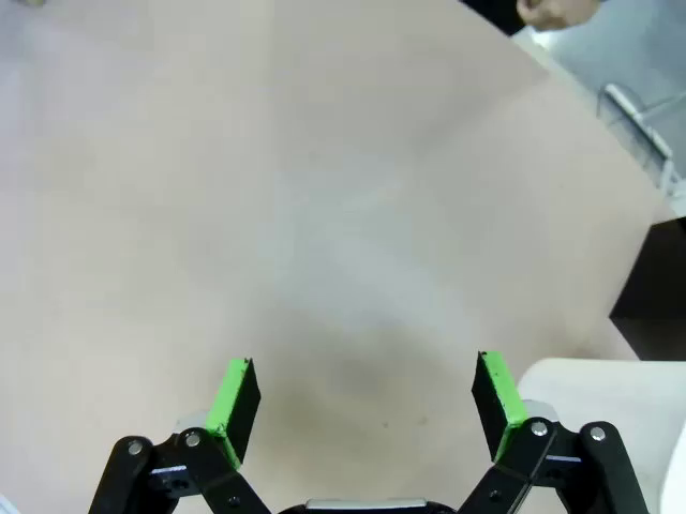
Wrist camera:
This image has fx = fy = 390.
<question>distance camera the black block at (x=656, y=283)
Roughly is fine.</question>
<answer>24 centimetres.</answer>
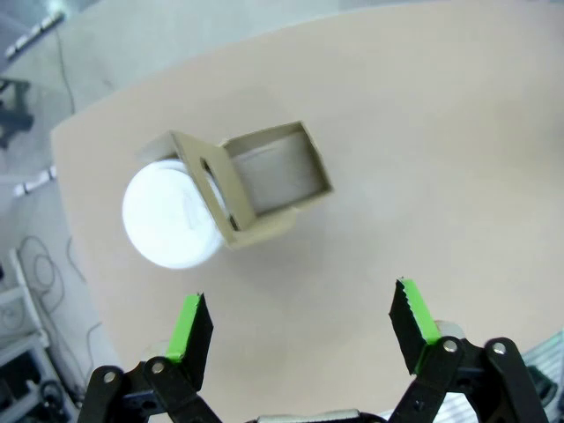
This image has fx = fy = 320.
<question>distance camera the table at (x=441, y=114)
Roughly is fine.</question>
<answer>39 centimetres.</answer>
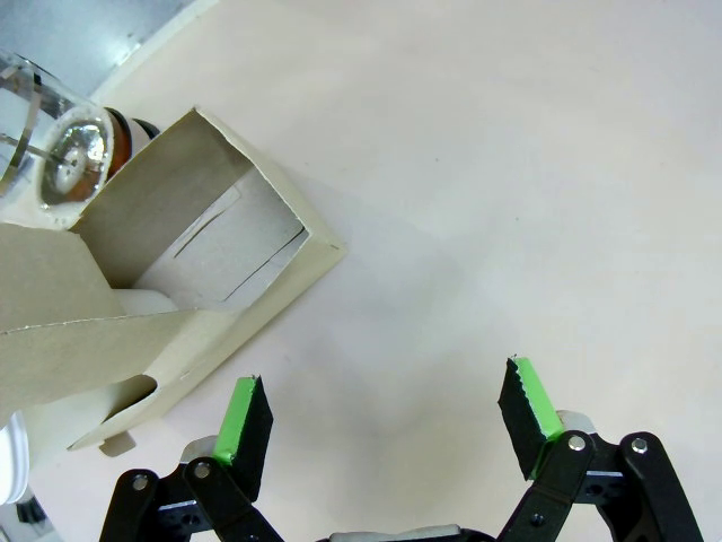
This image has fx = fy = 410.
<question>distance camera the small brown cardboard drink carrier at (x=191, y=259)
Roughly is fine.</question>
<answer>26 centimetres.</answer>
